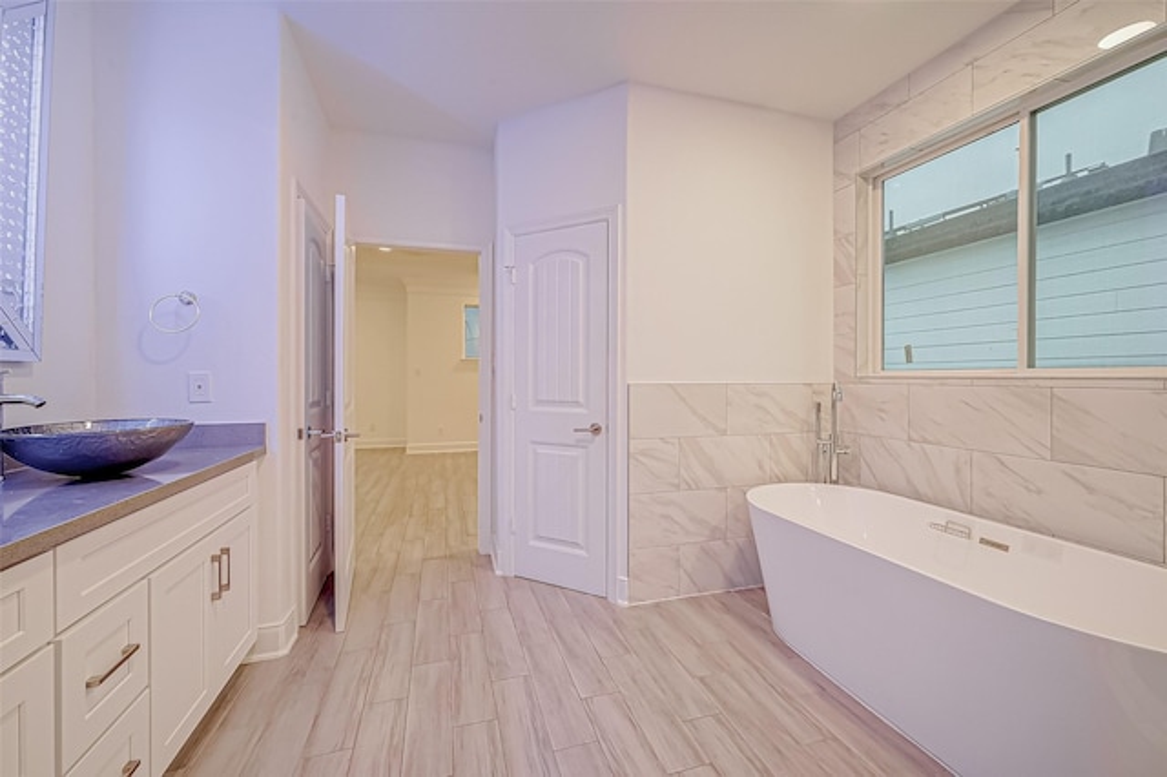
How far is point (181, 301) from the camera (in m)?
1.915
